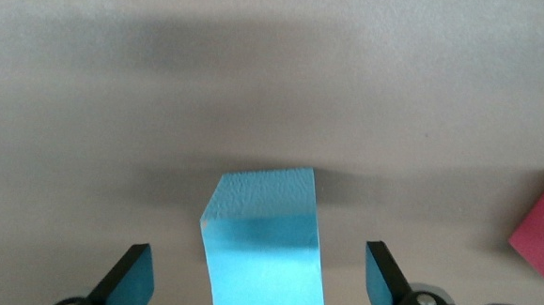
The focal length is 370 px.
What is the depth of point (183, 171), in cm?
23.6
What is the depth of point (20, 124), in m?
0.233
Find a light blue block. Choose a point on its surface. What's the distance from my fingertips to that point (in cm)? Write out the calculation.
Where the fingertips would meet: pixel (260, 247), depth ≈ 16.4 cm
Light blue block: pixel (263, 254), depth ≈ 17.4 cm
Ahead = object depth - fingertip depth = 17.4 - 16.4 = 1.0 cm
Right of the fingertips ≈ 0.1 cm
Down from the fingertips ≈ 0.8 cm
Total distance = √(ahead² + right² + down²) = √(1.0² + 0.1² + 0.8²) = 1.3 cm
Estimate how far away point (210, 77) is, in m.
0.221
